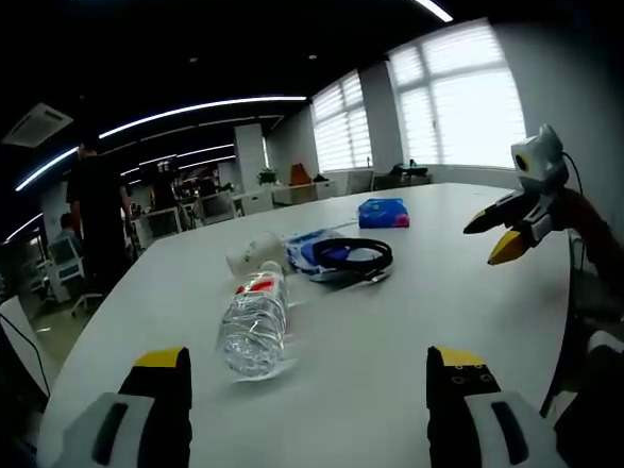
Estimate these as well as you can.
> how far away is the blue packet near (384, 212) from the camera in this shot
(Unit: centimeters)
57.7 centimeters
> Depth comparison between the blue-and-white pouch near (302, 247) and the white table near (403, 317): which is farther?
the blue-and-white pouch
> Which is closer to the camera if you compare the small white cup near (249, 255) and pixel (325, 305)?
pixel (325, 305)
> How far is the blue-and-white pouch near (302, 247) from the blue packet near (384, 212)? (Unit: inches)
10.3 inches
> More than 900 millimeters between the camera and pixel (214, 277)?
no
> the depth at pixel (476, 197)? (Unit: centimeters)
93.0 centimeters
